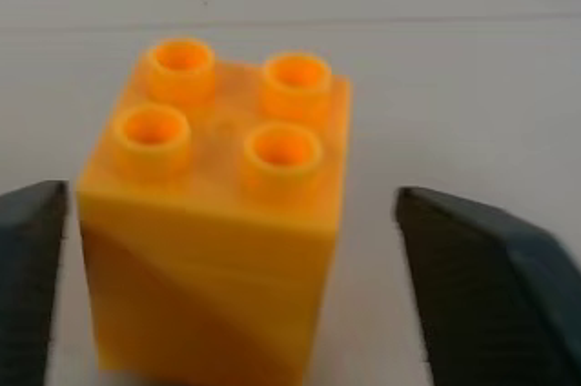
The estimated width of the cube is 0.03 m.
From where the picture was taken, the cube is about 0.09 m away.
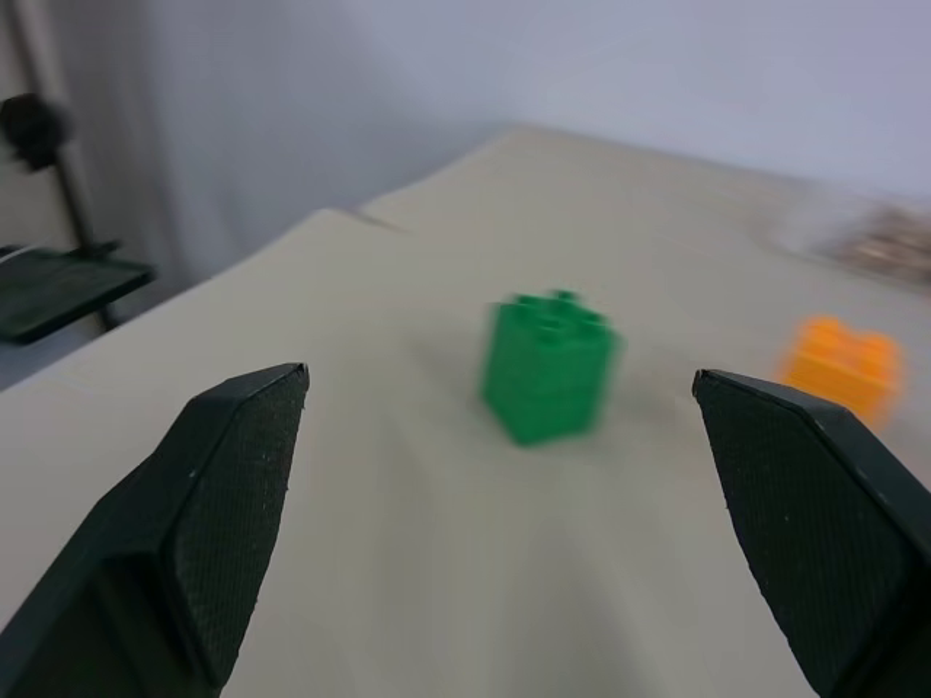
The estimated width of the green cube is 0.05 m.
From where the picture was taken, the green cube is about 0.19 m away.
